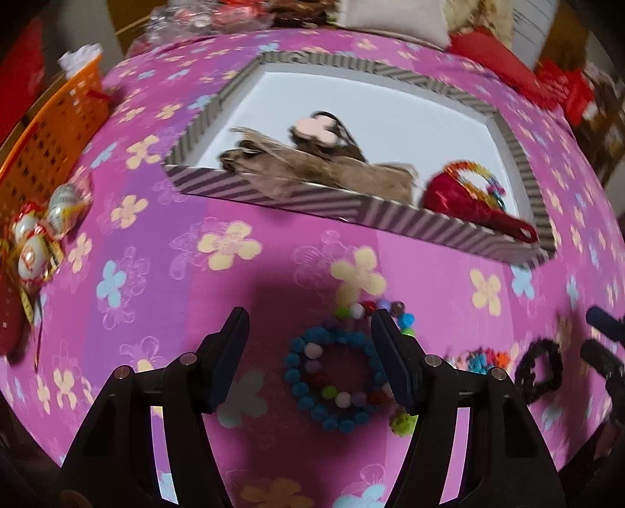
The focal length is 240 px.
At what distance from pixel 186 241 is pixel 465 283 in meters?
0.211

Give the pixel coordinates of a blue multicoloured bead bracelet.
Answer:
(336, 379)

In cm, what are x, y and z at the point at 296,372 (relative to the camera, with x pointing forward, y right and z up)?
(12.3, -0.7, -6.5)

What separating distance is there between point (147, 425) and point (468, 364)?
180mm

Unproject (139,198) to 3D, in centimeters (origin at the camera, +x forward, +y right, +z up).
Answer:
(18.0, -15.9, 5.3)

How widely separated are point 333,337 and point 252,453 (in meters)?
0.092

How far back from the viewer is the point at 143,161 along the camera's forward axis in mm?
196

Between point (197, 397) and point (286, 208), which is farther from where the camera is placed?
point (286, 208)

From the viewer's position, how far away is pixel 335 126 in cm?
17.8

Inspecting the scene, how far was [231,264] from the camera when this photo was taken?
157 millimetres

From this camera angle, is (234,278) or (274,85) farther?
(274,85)

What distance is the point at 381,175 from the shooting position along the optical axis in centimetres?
14.3

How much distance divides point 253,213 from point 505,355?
0.211 meters

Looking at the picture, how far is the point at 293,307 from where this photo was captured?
0.146m

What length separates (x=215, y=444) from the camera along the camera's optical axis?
4.26 inches

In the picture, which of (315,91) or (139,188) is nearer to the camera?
(139,188)

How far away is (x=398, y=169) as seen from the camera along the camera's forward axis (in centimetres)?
14.5

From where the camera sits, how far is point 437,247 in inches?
6.44
